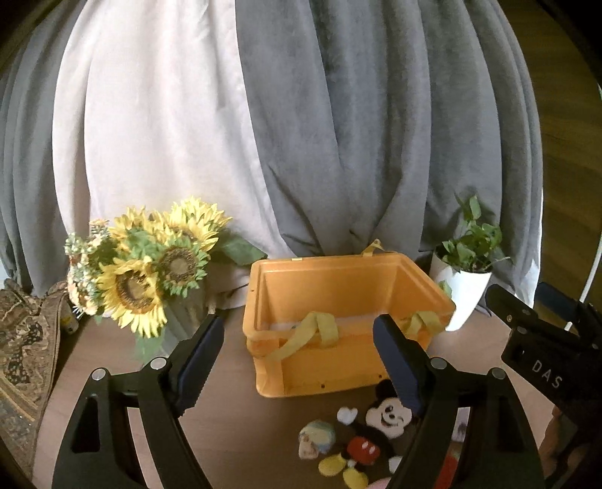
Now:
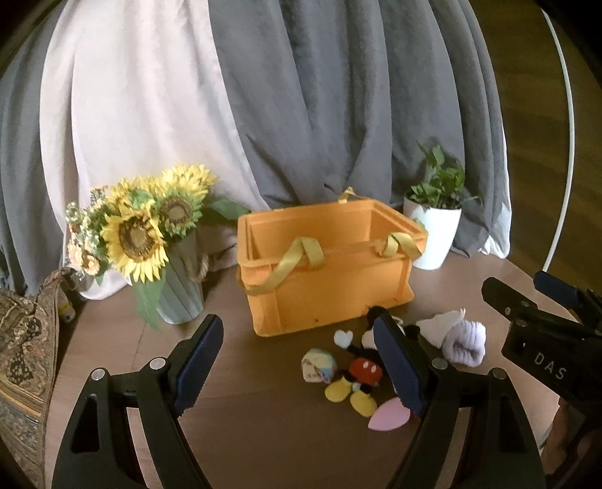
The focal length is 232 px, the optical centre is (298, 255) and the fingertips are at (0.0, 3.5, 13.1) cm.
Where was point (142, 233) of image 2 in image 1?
[140, 287]
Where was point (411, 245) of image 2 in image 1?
[436, 324]
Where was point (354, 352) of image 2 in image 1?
[356, 428]
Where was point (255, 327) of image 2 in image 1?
[258, 384]
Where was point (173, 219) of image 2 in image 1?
[174, 275]
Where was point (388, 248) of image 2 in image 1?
[411, 328]
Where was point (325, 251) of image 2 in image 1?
[340, 326]
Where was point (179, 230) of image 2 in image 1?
[180, 289]
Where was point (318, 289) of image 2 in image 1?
[328, 361]
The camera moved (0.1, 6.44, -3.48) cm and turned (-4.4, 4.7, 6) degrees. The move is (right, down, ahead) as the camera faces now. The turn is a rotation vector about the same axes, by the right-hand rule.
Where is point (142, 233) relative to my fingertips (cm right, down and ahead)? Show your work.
Match in image 1: (140, 287)
Lens distortion: too large to triangulate
Estimated depth ≈ 23.1 cm
Right of the camera ≈ -18.6 cm
Down from the camera ≈ -2.6 cm
Offset = (right, down, depth) - fingertips = (-18.6, -2.6, 23.1) - (0.0, 3.5, 13.1) = (-18.6, -6.1, 10.0) cm
Between the fingers? no
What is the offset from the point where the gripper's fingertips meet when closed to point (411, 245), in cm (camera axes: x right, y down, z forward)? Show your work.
Match in image 1: (436, 324)
Lens distortion: too large to triangulate
Estimated depth ≈ 30.1 cm
Right of the camera ≈ 16.1 cm
Down from the camera ≈ -1.4 cm
Offset = (right, down, depth) - fingertips = (16.1, -1.4, 30.1) - (0.0, 3.5, 13.1) = (16.1, -4.9, 17.0) cm
Between the fingers? no
